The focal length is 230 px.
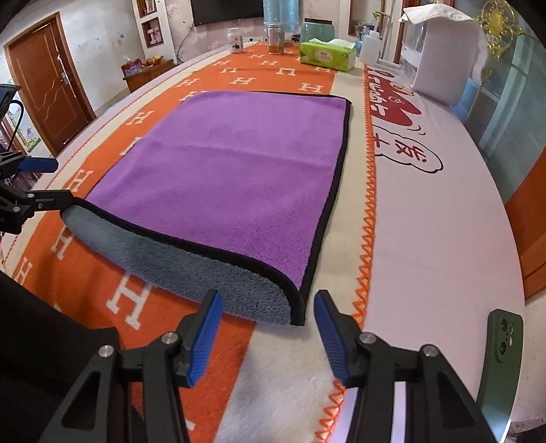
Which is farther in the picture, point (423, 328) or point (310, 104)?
point (310, 104)

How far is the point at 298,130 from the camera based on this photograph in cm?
27.0

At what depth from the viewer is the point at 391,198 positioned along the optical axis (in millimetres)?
211

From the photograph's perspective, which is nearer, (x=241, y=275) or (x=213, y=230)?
(x=241, y=275)

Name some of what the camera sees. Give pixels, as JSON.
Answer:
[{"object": "green phone", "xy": [501, 354]}, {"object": "white appliance", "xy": [446, 53]}]

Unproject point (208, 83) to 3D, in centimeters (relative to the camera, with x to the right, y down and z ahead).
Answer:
(-14.1, -31.3, 41.9)

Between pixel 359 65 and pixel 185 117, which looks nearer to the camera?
pixel 185 117

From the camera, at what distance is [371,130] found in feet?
0.941

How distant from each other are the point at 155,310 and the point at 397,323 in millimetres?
188

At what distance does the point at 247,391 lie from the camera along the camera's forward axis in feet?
0.377

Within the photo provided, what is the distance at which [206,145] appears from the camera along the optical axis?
0.258 metres

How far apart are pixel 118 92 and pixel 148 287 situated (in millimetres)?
4144

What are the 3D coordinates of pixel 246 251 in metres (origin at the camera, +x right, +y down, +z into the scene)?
(-0.020, 0.023, 0.172)

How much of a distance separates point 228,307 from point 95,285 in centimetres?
13.9

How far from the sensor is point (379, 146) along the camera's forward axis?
10.43 inches

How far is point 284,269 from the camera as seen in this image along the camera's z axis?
0.163 m

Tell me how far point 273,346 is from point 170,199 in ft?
0.542

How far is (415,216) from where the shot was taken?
0.647 feet
